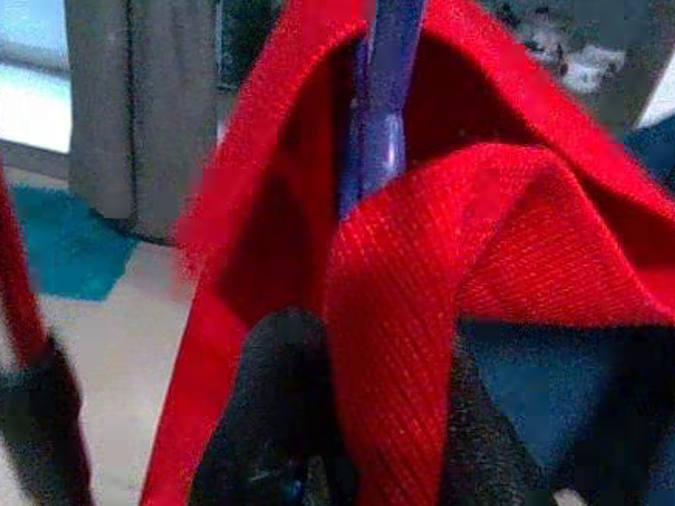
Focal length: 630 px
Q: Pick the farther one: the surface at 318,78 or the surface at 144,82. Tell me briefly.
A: That's the surface at 144,82.
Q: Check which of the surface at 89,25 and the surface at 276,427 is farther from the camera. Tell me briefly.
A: The surface at 89,25 is deeper.
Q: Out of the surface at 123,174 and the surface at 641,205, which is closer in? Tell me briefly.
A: The surface at 641,205 is in front.
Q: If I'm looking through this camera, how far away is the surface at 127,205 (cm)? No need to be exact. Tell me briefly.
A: That's 115 centimeters.
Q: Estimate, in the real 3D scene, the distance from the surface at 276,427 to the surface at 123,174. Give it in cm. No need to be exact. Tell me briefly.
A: I get 113 centimeters.
